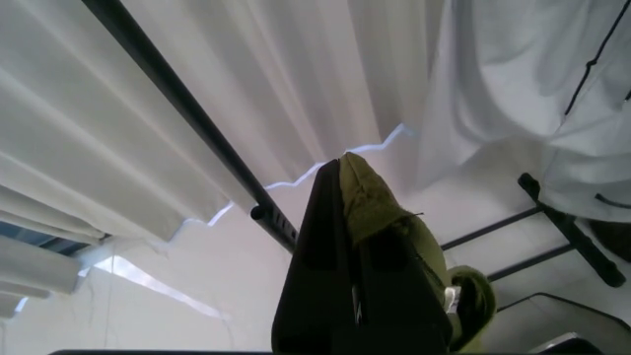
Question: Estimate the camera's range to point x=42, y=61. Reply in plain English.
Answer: The camera is 760 millimeters from point x=42, y=61.

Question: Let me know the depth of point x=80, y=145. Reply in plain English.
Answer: It's about 988 millimeters away.

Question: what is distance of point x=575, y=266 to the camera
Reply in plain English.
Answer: It's roughly 949 millimeters from the lens.

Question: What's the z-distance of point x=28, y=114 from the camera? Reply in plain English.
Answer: Point x=28, y=114 sits about 880 millimeters away.

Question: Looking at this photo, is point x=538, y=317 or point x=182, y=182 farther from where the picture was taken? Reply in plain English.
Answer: Point x=182, y=182 sits farther back.

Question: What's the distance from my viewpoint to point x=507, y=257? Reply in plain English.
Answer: Estimated at 1015 millimeters.

